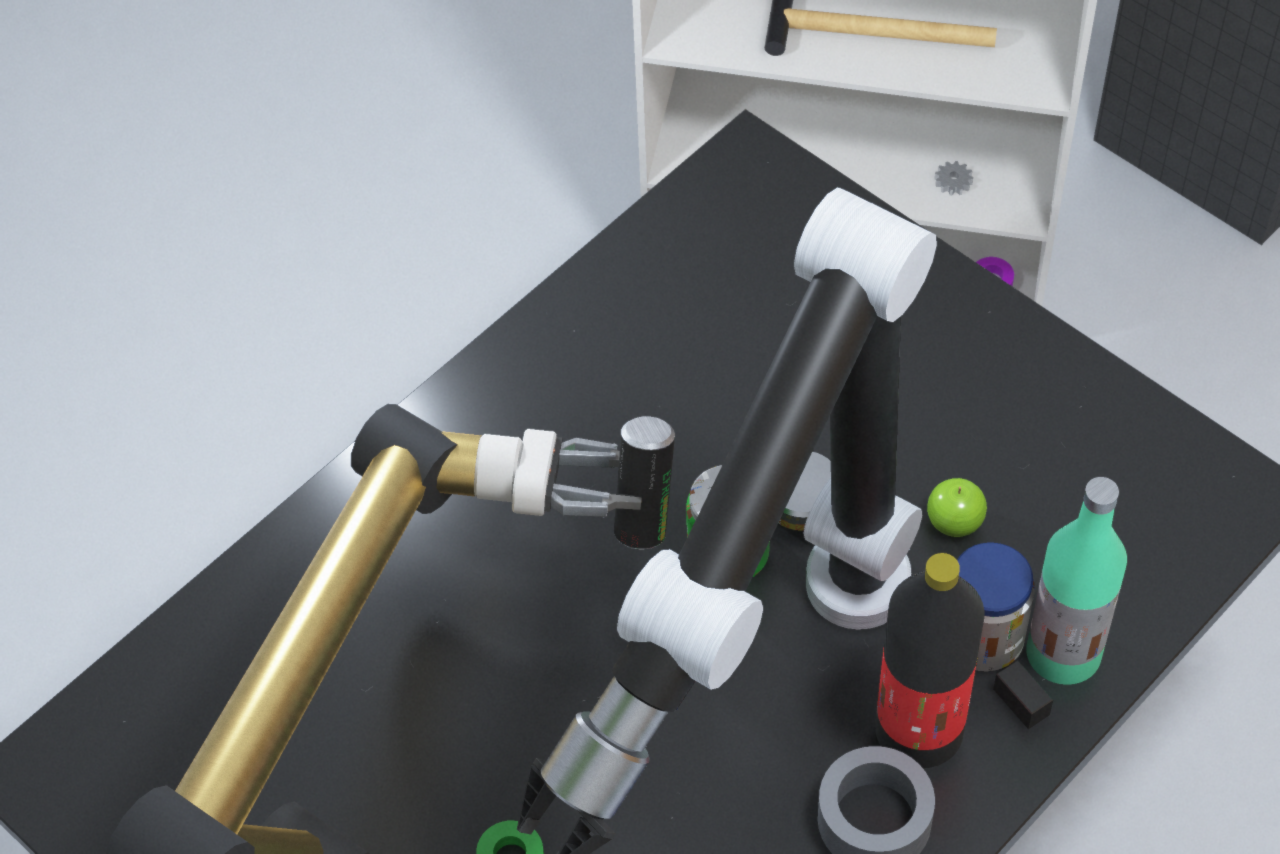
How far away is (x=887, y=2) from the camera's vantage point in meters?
3.17

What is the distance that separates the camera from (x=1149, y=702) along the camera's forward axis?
124.42 inches

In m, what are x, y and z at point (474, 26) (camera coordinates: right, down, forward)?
(-0.262, -0.633, 3.865)

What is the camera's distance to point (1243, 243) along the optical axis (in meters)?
3.58

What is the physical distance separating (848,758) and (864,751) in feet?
0.06

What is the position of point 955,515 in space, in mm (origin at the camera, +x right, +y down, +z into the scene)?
(325, 91, 2519)

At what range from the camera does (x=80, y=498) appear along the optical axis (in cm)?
338.3

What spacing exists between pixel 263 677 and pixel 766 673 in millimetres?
583

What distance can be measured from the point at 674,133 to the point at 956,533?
1037 millimetres

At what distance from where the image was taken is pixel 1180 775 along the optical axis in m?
3.10

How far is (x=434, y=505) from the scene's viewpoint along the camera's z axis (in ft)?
8.05

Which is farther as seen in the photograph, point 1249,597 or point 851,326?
point 1249,597

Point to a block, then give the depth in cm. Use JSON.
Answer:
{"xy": [1023, 694], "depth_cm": 241.6}

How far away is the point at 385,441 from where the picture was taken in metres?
2.42

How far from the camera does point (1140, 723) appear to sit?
10.314 ft

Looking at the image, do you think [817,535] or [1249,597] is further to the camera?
[1249,597]

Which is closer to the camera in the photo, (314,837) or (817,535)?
(314,837)

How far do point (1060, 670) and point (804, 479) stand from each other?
13.18 inches

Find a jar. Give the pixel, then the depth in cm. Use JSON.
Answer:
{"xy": [1000, 599], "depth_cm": 237.5}
